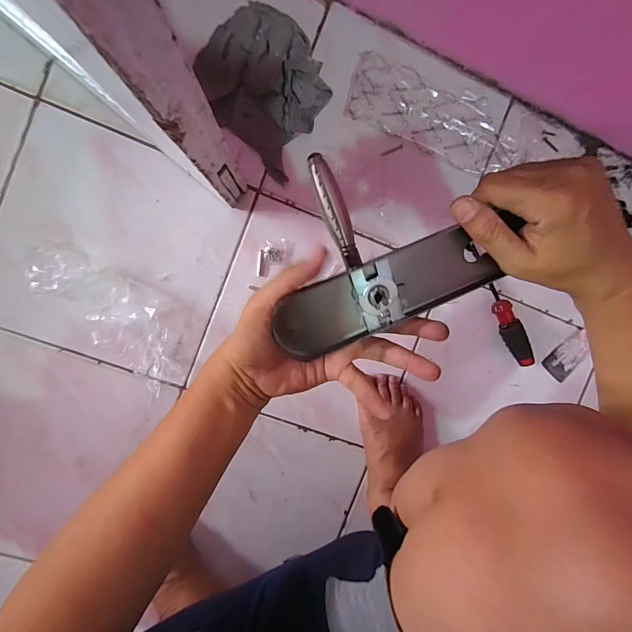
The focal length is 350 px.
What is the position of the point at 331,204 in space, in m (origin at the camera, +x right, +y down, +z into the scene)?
(0.012, -0.085, 0.266)

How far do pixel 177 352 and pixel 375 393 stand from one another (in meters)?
0.348

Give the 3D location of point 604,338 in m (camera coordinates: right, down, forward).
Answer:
(0.216, 0.017, 0.256)

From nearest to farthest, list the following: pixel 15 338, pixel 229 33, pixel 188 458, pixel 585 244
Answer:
pixel 585 244 < pixel 188 458 < pixel 229 33 < pixel 15 338

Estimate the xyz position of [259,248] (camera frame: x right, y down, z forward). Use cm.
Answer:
(-8.1, -9.8, 51.3)

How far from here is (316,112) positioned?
484 millimetres

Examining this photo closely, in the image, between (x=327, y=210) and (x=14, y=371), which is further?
(x=14, y=371)

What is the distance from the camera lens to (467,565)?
18.0 centimetres

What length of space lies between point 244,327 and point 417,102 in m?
0.419

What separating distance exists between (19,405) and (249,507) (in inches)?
13.91

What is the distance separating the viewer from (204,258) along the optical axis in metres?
0.506

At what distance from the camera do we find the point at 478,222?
0.774 ft

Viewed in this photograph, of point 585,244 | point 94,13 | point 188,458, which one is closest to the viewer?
point 94,13

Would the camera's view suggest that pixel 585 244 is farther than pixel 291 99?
No

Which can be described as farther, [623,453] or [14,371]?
[14,371]

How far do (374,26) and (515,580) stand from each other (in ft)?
2.046

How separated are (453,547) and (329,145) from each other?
0.476m

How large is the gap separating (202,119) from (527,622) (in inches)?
13.05

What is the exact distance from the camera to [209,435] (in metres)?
0.281

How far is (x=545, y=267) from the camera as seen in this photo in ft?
0.770

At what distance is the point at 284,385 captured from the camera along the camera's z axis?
11.74 inches

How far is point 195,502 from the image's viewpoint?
0.285 metres

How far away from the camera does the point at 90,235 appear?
1.599ft
